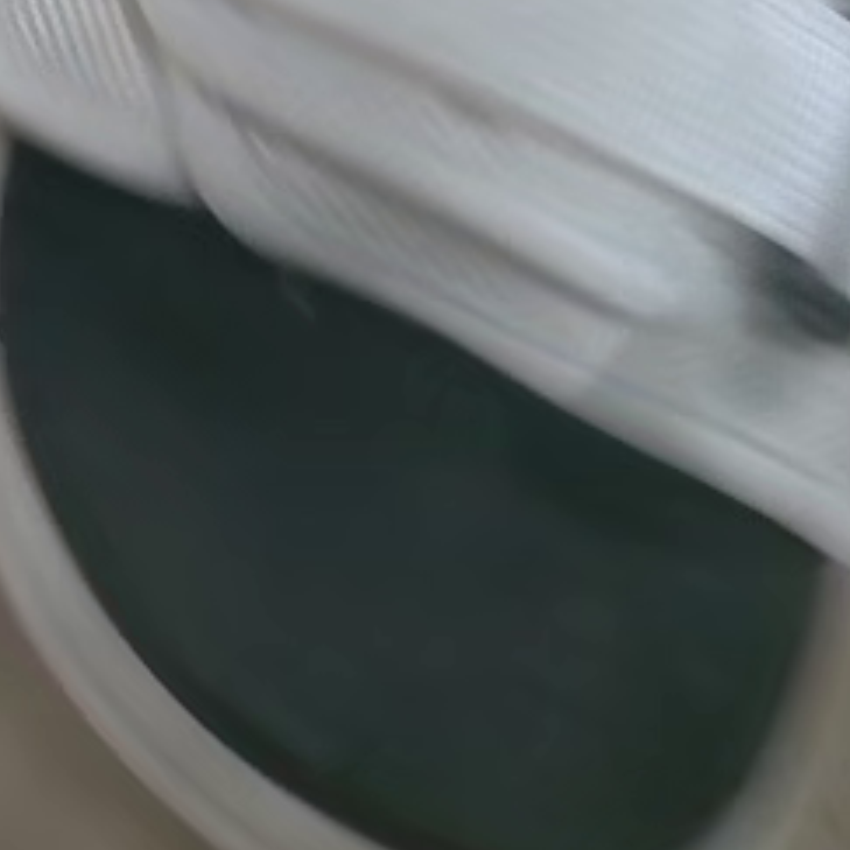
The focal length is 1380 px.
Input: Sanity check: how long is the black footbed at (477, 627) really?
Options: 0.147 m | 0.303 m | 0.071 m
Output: 0.071 m
